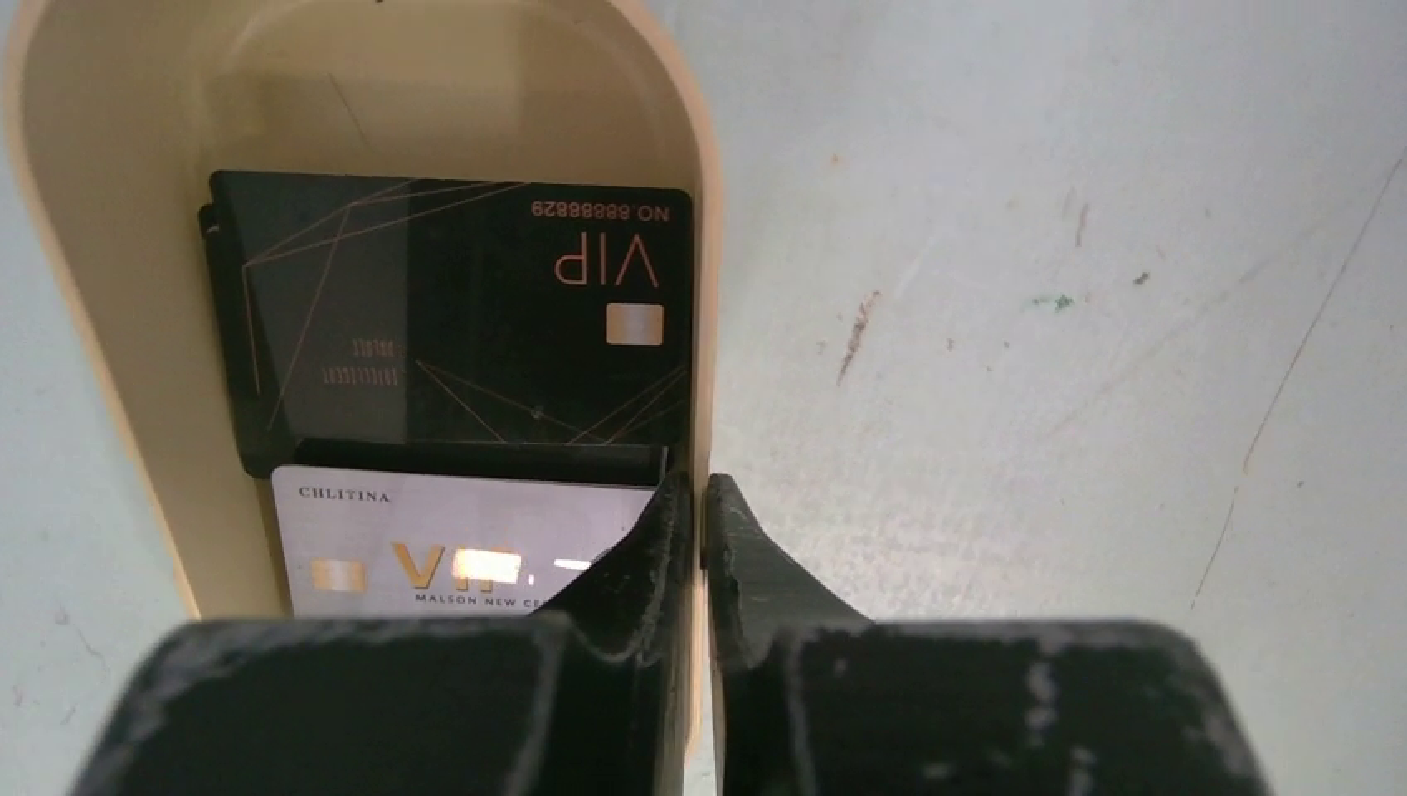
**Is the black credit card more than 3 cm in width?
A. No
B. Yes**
B

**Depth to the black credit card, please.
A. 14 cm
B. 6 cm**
A

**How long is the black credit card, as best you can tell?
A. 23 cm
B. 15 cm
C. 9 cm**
C

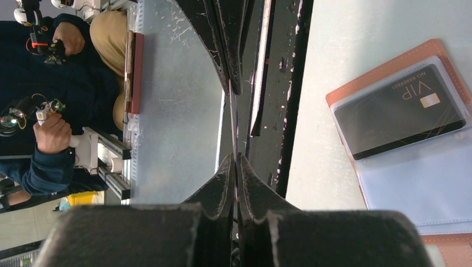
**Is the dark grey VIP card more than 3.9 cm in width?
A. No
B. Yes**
B

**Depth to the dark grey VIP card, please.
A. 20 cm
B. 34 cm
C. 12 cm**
A

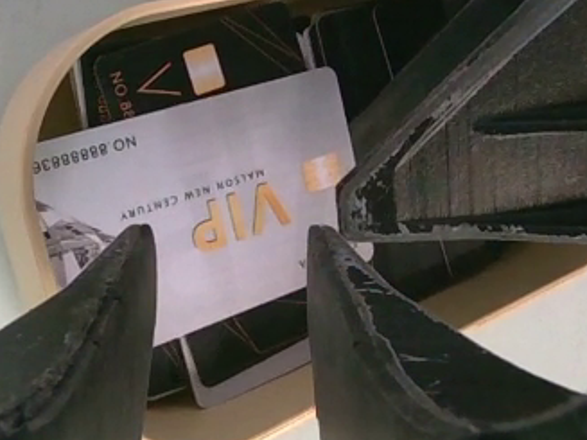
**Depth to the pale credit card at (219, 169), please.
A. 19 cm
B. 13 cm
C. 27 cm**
A

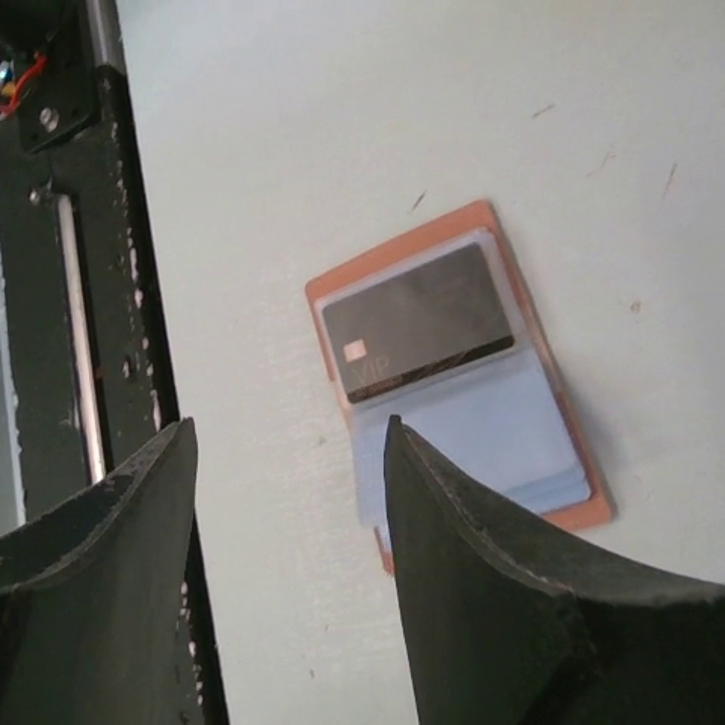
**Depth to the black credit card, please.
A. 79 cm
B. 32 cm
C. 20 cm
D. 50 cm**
B

